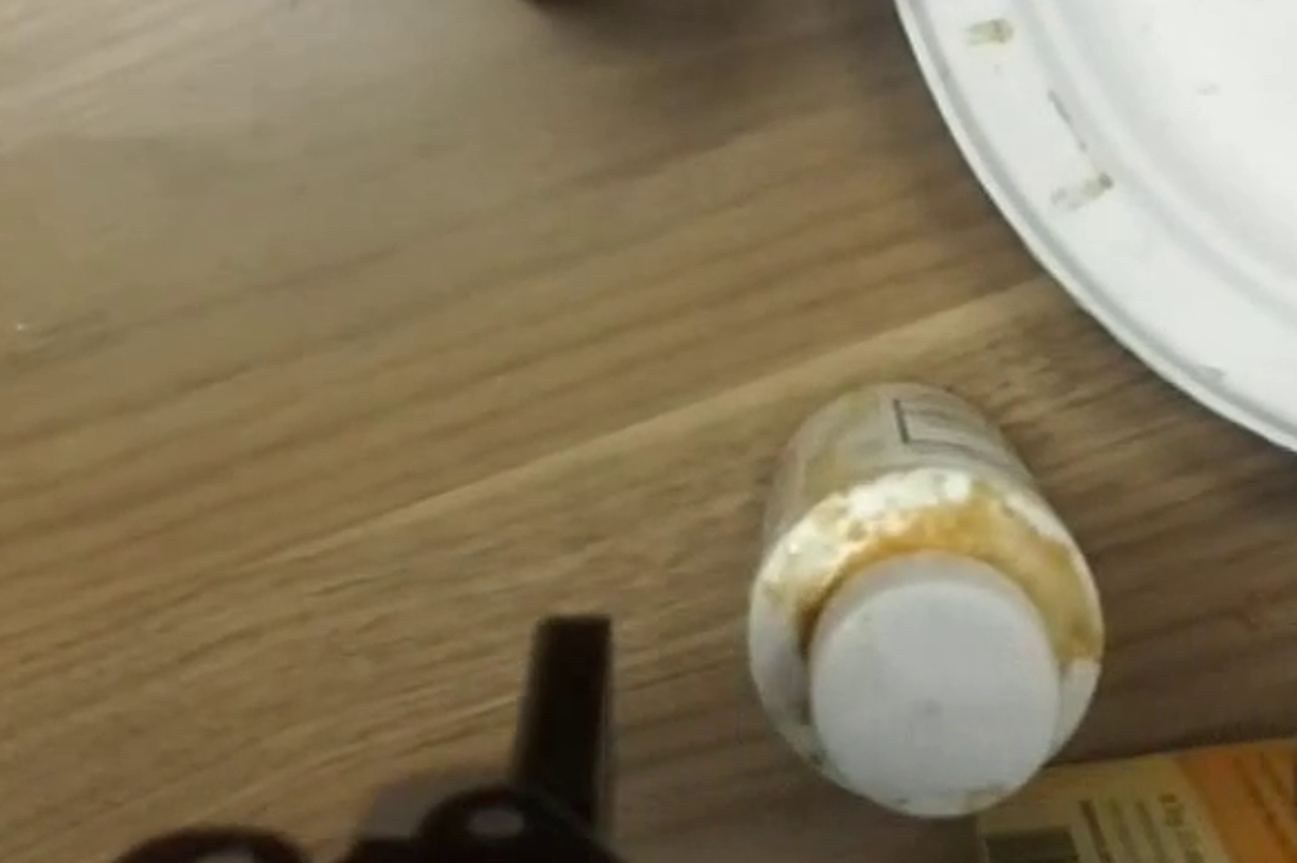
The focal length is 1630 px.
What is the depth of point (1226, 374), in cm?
23.4
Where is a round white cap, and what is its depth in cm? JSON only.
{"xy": [931, 657], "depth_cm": 16.7}
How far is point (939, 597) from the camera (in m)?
0.166
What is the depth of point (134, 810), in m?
0.290
